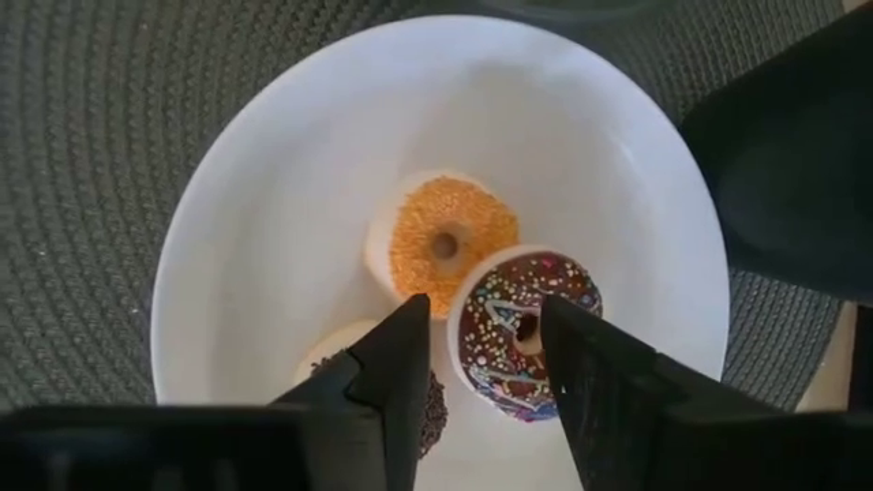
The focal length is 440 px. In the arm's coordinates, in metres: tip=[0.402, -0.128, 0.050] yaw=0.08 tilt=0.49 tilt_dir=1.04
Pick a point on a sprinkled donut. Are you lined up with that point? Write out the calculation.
Sprinkled donut: pixel (495, 343)
Going straight down, the gripper lands at: (461, 313)
Gap right in the picture ≈ 0.010 m
Gap up in the picture ≈ -0.009 m
Picture right, in the arm's axes = (cos(yaw), sin(yaw)) = (cos(0.08), sin(0.08)) = (0.997, 0.080)
Picture up, in the arm's axes = (-sin(yaw), cos(yaw)) = (-0.080, 0.997)
Move = gap right * picture right + gap up * picture up = 0.010 * (0.997, 0.080) + (-0.009) * (-0.080, 0.997) = (0.011, -0.008) m
Goal = tip + move = (0.402, -0.128) + (0.011, -0.008) = (0.413, -0.136) m
Length of the move = sqrt(0.011^2 + (-0.008)^2) = 0.014 m
Lined up (within 0.02 m)? 0.014 < 0.02, so yes
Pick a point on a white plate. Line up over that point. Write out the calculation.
White plate: pixel (471, 94)
Going straight down, the gripper lands at: (461, 313)
Gap right in the picture ≈ 0.015 m
Gap up in the picture ≈ 0.074 m
Picture right, in the arm's axes = (cos(yaw), sin(yaw)) = (cos(0.08), sin(0.08)) = (0.997, 0.080)
Picture up, in the arm's axes = (-sin(yaw), cos(yaw)) = (-0.080, 0.997)
Move = gap right * picture right + gap up * picture up = 0.015 * (0.997, 0.080) + 0.074 * (-0.080, 0.997) = (0.009, 0.075) m
Goal = tip + move = (0.402, -0.128) + (0.009, 0.075) = (0.411, -0.053) m
Length of the move = sqrt(0.009^2 + 0.075^2) = 0.076 m
Lined up to begin with (within 0.02 m)? 0.076 >= 0.02, so no
